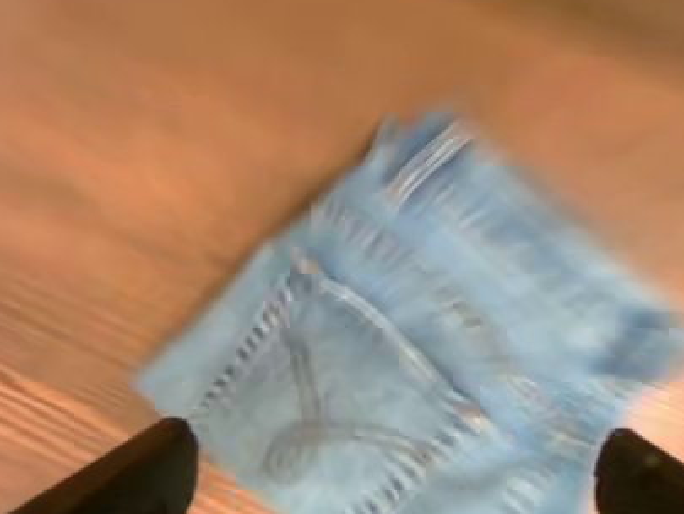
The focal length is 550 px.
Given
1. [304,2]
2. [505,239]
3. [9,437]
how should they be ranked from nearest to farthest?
[505,239], [9,437], [304,2]

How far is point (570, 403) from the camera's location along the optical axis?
0.31 metres

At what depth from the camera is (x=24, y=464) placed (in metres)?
0.37

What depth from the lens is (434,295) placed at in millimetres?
316

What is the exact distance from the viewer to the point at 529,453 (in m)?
0.31

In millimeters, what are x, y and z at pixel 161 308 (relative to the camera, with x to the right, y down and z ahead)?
(-120, 35, 384)

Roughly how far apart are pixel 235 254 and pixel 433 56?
202 millimetres

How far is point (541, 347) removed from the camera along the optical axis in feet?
1.00

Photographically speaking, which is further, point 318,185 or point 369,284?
point 318,185

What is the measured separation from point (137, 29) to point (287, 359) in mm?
275

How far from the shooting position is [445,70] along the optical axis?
39.7 cm

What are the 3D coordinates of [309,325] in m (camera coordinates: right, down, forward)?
(-0.018, 0.040, 0.328)

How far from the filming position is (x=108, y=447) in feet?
1.22

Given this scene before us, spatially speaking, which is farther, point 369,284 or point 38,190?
point 38,190

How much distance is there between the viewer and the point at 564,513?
1.053ft

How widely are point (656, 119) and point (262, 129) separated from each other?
0.939 feet

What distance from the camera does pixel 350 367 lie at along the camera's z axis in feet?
1.07

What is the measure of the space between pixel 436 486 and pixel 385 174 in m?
0.18

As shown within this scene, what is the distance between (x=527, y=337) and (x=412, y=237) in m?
0.09

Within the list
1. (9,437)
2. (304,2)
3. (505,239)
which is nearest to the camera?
(505,239)

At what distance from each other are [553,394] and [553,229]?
0.10m

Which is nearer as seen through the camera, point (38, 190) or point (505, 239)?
point (505, 239)

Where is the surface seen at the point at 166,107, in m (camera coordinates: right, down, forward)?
(-0.125, -0.108, 0.410)
